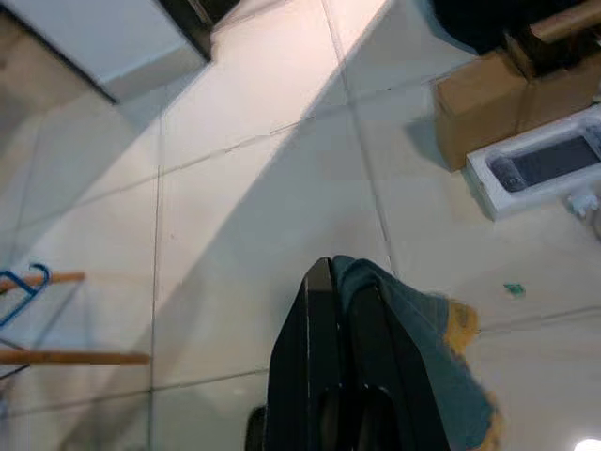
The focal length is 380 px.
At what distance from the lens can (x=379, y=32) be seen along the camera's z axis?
3.181ft

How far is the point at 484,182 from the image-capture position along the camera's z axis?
675mm

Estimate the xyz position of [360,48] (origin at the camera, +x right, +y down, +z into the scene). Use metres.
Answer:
(0.143, -0.436, 0.974)

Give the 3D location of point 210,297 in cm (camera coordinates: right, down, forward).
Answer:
(-21.3, 18.1, 86.1)

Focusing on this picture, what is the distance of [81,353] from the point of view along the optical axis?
75.6 cm

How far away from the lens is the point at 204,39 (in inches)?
44.57

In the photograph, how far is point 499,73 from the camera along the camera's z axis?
0.59 meters

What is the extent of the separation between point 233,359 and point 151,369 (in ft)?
0.67

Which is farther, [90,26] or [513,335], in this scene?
[90,26]

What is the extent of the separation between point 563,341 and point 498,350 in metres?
0.10

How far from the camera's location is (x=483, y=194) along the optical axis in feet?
2.27

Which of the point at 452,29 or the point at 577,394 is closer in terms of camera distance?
the point at 577,394

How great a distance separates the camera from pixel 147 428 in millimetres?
807

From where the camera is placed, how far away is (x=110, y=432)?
82.8cm

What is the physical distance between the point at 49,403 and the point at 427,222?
3.198ft

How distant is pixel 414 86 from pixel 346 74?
0.584 ft

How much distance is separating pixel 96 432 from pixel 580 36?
3.836 feet

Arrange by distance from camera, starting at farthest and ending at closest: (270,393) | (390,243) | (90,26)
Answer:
1. (90,26)
2. (390,243)
3. (270,393)

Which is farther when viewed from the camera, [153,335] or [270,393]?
[153,335]

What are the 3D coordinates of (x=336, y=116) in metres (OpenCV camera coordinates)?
(0.078, -0.248, 0.920)

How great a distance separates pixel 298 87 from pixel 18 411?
1.07 metres

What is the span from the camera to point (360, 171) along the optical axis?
845 mm

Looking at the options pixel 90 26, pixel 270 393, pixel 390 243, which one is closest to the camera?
pixel 270 393
